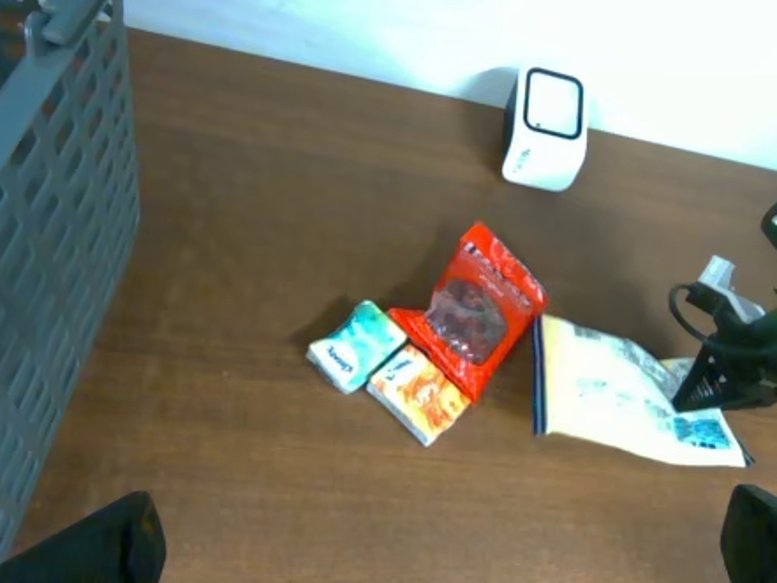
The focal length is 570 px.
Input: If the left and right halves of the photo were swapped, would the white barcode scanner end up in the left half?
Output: yes
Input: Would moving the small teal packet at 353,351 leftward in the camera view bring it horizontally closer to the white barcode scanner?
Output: no
